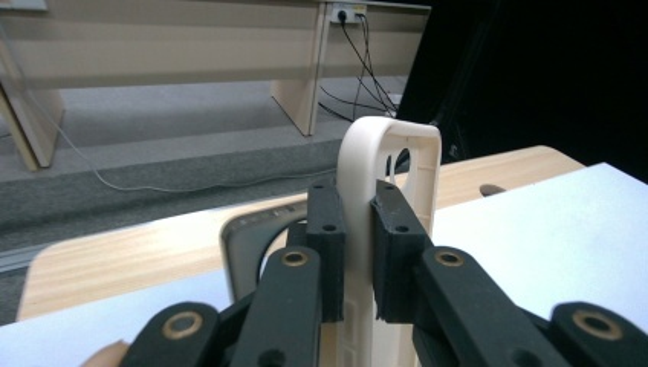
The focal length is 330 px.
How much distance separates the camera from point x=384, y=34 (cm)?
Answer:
Close to 161.8 cm.
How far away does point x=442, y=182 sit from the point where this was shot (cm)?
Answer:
About 48.8 cm.
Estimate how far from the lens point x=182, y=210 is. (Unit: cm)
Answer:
The camera is 127.7 cm from point x=182, y=210.
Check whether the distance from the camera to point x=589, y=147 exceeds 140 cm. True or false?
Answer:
False.
